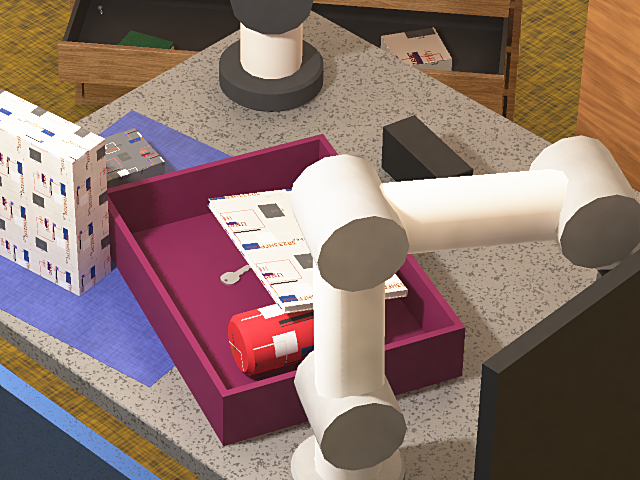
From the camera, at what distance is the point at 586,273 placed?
3152mm

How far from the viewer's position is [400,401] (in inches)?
116.91

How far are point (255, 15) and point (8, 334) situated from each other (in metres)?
0.55

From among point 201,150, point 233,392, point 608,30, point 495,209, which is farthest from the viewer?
point 608,30

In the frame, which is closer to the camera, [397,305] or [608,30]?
[397,305]

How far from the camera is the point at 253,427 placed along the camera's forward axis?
2909 millimetres

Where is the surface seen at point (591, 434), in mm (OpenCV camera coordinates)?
(275, 197, 2619)

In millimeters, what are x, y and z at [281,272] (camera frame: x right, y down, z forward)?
(-45, 38, 3002)

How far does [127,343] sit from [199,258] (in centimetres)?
17.4

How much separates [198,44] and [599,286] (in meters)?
2.19

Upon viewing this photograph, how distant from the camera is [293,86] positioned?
338.4cm

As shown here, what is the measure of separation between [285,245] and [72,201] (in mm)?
256

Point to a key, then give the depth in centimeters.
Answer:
(234, 276), 312.7 centimeters

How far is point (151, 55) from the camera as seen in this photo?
14.640ft

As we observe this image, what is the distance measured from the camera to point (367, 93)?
343.4 centimetres

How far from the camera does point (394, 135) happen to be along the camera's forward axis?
325.1 cm

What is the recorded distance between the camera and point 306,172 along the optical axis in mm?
2626

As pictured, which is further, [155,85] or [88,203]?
[155,85]
